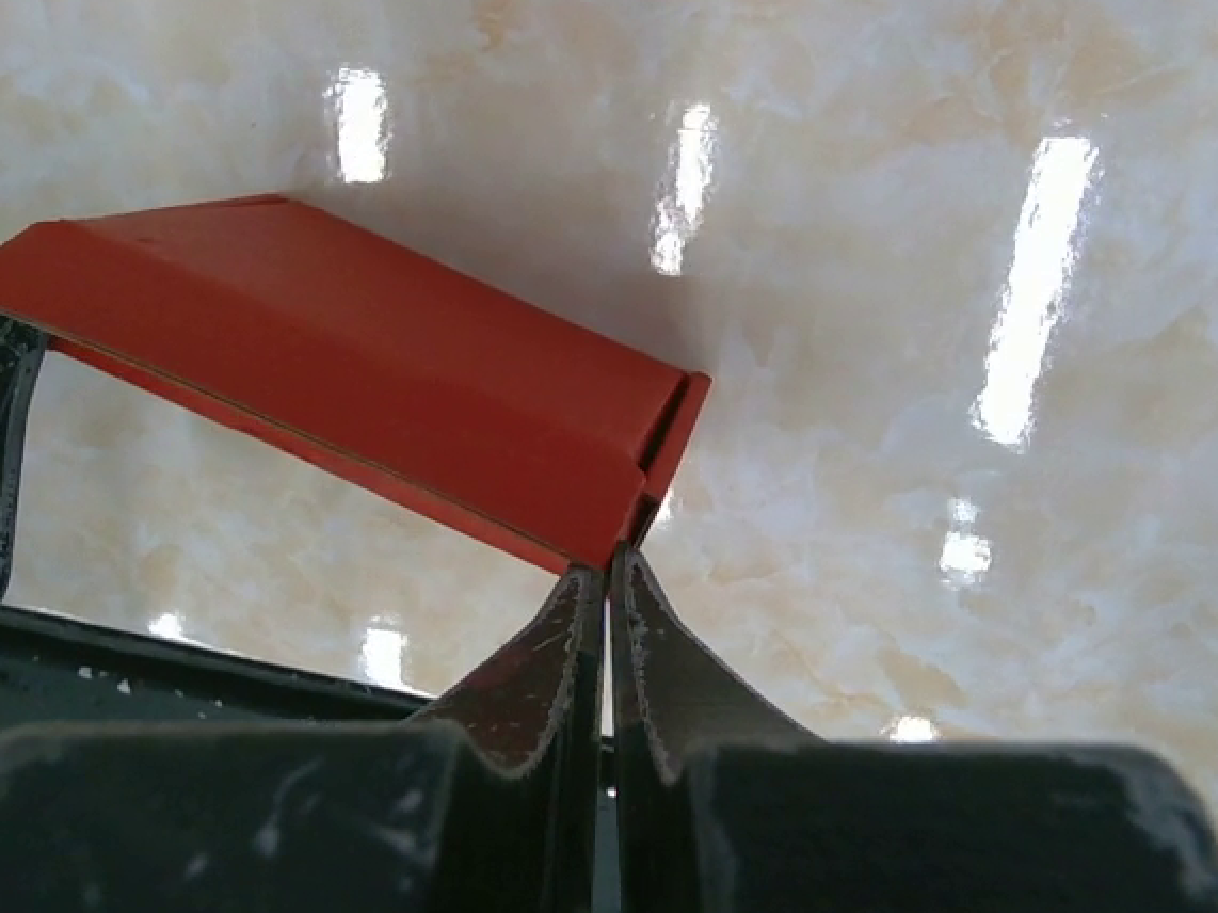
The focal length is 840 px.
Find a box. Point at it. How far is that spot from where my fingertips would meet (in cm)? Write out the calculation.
Where the fingertips would meet: at (610, 566), depth ~ 14.9 cm
Box: at (355, 372), depth ~ 14.8 cm
Forward = object depth - fingertip depth = 14.8 - 14.9 = -0.1 cm
Right of the fingertips ~ -4.5 cm
Down from the fingertips ~ -3.4 cm
Straight-line distance = sqrt(forward**2 + right**2 + down**2) = sqrt((-0.1)**2 + (-4.5)**2 + (-3.4)**2) = 5.6 cm
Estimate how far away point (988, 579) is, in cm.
22.9
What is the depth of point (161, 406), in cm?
26.2
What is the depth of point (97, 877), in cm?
3.0
